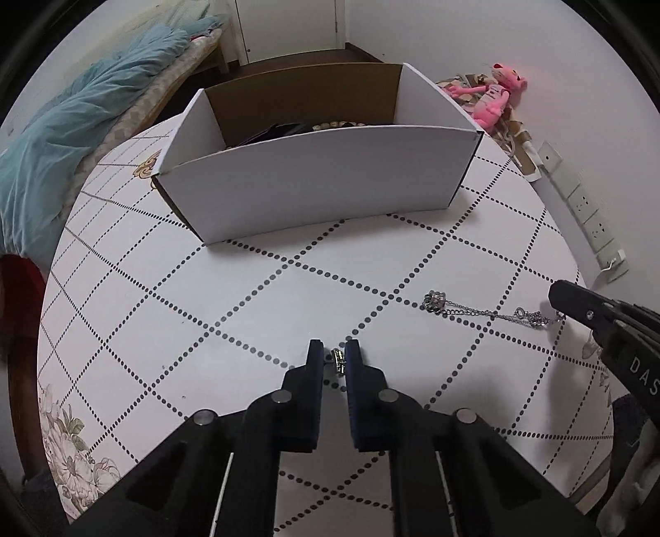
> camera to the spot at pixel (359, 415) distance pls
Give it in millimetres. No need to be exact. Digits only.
73
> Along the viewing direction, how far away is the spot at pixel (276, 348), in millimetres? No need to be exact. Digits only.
132
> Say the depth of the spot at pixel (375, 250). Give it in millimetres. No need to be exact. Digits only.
155
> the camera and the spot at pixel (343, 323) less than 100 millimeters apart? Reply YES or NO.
NO
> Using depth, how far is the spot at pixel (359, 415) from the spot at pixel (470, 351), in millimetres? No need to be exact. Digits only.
89
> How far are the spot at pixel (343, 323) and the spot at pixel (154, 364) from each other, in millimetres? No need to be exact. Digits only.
124
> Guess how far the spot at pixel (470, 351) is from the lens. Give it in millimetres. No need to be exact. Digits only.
127
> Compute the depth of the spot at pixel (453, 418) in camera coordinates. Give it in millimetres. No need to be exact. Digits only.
66
